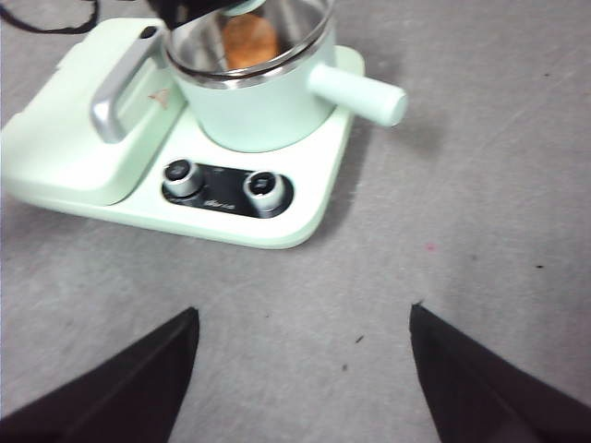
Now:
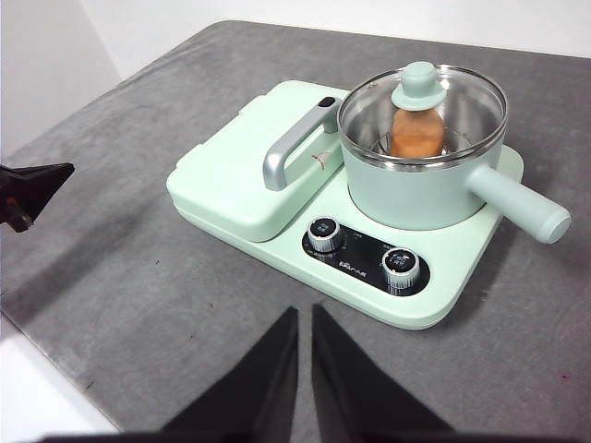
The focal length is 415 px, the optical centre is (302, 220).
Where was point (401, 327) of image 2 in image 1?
[281, 247]
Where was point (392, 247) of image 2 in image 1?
[253, 172]
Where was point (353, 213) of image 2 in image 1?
[209, 148]
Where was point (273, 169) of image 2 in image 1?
[104, 119]
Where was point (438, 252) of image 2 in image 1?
[298, 165]
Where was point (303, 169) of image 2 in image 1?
[141, 113]
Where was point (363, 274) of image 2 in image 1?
[231, 207]
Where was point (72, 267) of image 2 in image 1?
out of view
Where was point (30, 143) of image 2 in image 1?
out of view
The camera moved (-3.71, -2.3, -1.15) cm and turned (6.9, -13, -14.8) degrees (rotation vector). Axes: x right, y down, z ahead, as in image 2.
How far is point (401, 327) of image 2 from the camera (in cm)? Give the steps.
Same point in image 1: (281, 247)
Lens distortion: small
With the camera's turn undone = (281, 247) rotated by (-6.9, 13, 14.8) degrees = (362, 304)
Disparity in x = 362 - 401 = -39 px
Pixels from centre = 362 - 302 = 60 px
Depth = (focal length * move right - pixels from centre * move ahead) / disparity = (415 * (-3.71) - 60 * (-1.15)) / (-39) = (-1539.65 - (-69)) / (-39) = -1470.65 / (-39) = 37.7 cm
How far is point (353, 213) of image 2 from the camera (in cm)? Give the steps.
Same point in image 1: (209, 148)
Lens distortion: small
With the camera's turn undone = (209, 148) rotated by (-6.9, 13, 14.8) degrees = (319, 191)
Disparity in x = 319 - 353 = -34 px
Pixels from centre = 319 - 302 = 17 px
Depth = (focal length * move right - pixels from centre * move ahead) / disparity = (415 * (-3.71) - 17 * (-1.15)) / (-34) = (-1539.65 - (-19.55)) / (-34) = -1520.1 / (-34) = 44.7 cm
